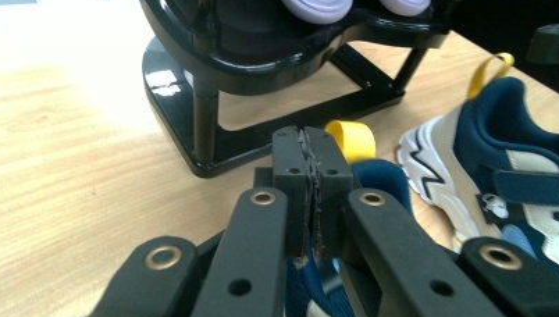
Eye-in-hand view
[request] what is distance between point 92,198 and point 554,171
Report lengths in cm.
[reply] Roughly 30.7 cm.
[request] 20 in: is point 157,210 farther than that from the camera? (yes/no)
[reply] No
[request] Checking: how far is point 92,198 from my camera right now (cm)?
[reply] 21.4 cm or so.
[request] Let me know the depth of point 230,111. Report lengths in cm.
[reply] Roughly 29.7 cm from the viewpoint.
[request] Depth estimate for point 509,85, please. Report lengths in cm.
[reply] Its depth is about 22.7 cm.
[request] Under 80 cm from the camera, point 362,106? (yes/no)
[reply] Yes
